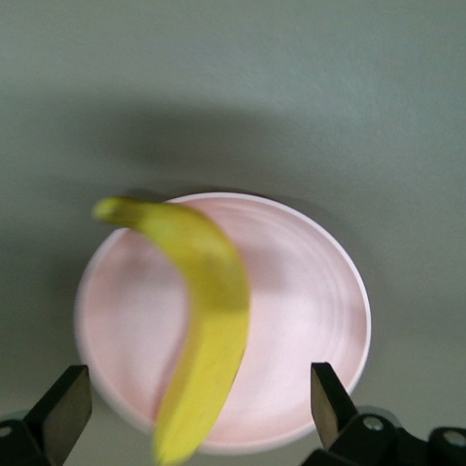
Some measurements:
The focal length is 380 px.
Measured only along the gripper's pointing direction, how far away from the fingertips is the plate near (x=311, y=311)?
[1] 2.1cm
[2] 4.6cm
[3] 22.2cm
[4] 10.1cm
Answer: [4]
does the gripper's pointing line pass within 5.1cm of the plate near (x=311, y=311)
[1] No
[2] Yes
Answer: [1]
